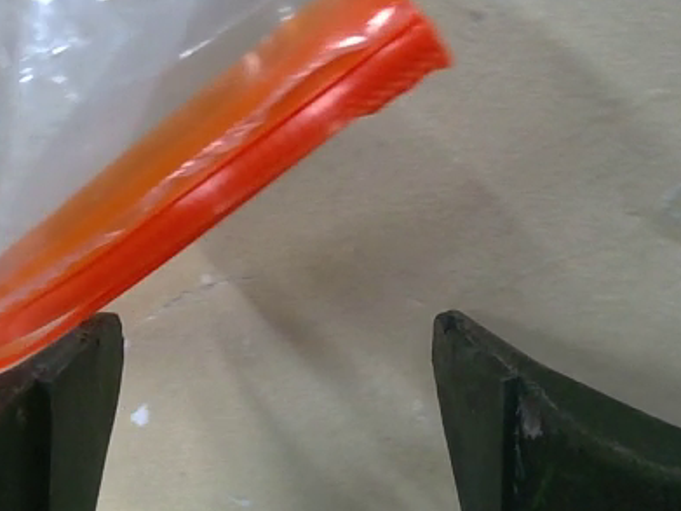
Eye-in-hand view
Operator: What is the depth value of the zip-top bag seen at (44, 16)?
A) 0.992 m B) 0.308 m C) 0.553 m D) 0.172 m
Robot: D)
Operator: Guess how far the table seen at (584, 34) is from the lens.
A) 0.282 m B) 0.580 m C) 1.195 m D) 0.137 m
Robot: D)
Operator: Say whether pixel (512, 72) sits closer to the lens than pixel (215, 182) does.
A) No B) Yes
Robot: A)
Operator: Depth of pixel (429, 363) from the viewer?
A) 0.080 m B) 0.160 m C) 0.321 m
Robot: B)
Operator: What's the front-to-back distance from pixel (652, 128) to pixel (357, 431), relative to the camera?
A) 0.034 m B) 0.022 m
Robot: A)
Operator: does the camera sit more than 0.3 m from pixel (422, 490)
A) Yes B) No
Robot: B)
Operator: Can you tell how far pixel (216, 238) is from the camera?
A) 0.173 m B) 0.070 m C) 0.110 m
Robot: A)
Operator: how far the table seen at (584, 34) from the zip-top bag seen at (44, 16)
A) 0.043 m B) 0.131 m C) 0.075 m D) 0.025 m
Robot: B)
